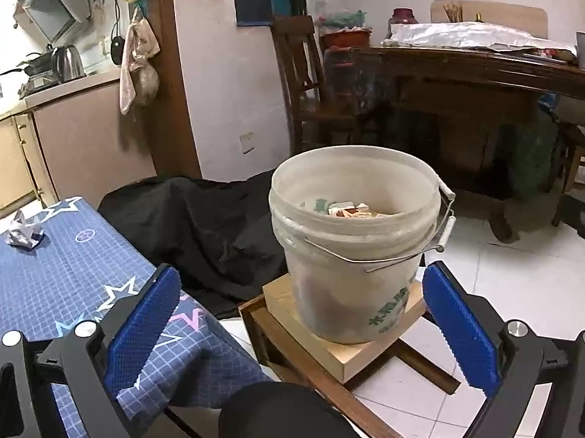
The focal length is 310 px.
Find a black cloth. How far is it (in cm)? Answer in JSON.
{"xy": [213, 230], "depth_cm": 100.5}
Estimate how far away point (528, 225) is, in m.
1.110
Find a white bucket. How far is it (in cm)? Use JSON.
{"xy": [348, 302], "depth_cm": 39.6}
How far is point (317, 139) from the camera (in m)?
1.900
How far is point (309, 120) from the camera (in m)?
1.641
